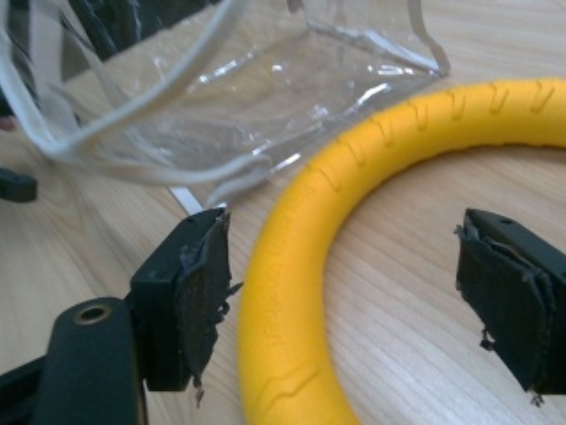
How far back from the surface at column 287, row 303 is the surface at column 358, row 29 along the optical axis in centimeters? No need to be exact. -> 23 cm
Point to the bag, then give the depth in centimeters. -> column 200, row 98, 40 cm
